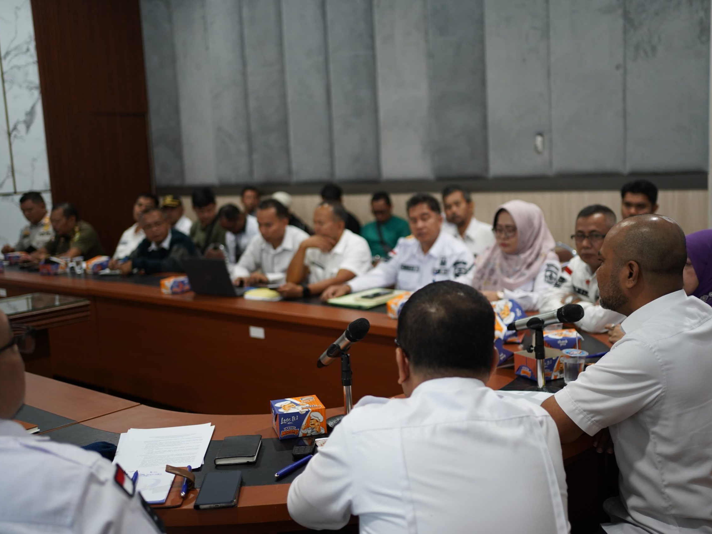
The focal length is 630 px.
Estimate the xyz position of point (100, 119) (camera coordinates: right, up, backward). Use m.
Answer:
(-3.25, 1.88, -8.10)

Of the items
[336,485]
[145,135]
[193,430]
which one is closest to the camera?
[336,485]

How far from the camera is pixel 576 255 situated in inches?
141

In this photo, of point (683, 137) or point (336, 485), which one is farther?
point (683, 137)

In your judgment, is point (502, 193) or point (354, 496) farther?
point (502, 193)

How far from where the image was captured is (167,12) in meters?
8.09

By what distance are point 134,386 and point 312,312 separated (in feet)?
5.19

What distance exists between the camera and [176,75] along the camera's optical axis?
8.18m

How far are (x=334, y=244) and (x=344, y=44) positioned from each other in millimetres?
3165

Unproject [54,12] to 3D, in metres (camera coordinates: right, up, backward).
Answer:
(-3.56, 3.00, -7.50)

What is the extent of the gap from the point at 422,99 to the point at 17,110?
467 cm

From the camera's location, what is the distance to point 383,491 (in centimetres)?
109

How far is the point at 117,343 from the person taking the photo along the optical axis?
13.8 ft

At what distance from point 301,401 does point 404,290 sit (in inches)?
90.3

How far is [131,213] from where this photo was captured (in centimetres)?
846

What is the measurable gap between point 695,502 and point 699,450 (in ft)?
0.39

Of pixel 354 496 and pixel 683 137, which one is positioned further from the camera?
pixel 683 137

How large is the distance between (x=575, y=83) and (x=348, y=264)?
262 cm

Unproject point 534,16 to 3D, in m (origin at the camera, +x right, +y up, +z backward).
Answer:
(1.52, 2.13, -5.31)

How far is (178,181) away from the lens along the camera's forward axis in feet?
27.7

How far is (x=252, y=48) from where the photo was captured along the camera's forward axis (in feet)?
23.9

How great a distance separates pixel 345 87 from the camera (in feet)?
21.7

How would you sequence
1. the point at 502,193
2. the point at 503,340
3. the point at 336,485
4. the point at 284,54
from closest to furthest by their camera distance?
the point at 336,485 → the point at 503,340 → the point at 502,193 → the point at 284,54
